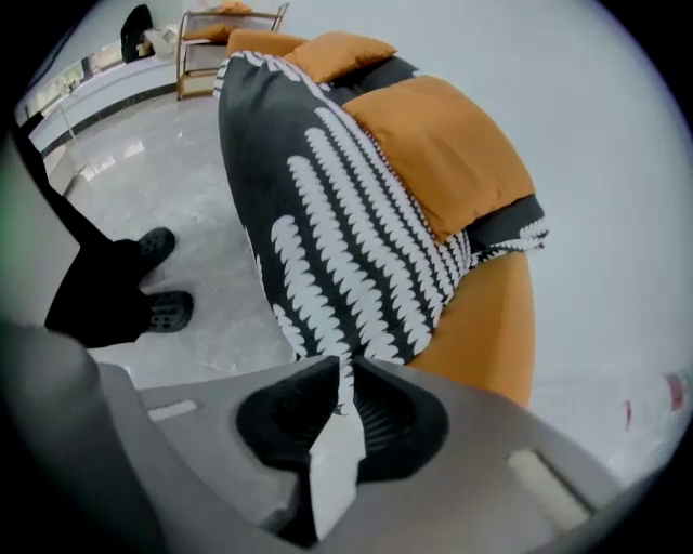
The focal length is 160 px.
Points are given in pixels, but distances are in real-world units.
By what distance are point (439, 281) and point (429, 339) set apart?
127mm

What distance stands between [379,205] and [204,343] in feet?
2.029

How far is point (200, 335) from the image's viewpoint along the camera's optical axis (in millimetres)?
391

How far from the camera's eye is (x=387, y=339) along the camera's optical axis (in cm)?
21.3

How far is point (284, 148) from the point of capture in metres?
0.240

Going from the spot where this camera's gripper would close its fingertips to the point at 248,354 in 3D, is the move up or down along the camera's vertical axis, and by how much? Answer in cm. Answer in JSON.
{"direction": "down", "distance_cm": 19.7}

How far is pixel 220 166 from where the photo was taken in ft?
1.844

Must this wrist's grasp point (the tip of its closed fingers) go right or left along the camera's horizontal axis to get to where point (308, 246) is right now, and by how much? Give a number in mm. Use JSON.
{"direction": "left", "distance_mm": 47}

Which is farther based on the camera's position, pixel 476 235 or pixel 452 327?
pixel 476 235

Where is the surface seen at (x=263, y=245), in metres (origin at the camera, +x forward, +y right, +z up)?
(0.225, -0.123, 0.047)

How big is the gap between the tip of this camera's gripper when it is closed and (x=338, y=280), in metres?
0.122

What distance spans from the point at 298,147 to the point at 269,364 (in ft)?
1.959

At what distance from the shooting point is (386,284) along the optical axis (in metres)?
0.241

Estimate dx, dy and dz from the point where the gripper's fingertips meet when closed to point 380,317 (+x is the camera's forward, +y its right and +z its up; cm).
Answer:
(11.5, 5.4, -0.4)

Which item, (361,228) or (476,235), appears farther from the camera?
(476,235)

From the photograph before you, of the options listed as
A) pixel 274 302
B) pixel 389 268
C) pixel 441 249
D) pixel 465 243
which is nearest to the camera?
pixel 274 302

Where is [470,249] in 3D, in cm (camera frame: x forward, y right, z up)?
(47.4, 42.0, 9.2)

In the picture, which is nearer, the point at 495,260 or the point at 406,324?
the point at 406,324

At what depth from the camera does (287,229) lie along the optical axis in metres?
0.220

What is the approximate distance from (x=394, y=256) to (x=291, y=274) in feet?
0.541

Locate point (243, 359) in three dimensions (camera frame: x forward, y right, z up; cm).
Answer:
(43.4, -32.8, -26.4)

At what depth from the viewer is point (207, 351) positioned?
0.388 meters

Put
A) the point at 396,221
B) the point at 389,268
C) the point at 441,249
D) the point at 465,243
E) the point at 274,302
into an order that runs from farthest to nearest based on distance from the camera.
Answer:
the point at 465,243, the point at 441,249, the point at 396,221, the point at 389,268, the point at 274,302

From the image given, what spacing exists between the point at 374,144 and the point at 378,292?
1.334 feet

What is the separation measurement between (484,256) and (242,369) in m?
0.864

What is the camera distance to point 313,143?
274 mm

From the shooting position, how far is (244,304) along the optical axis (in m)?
0.487
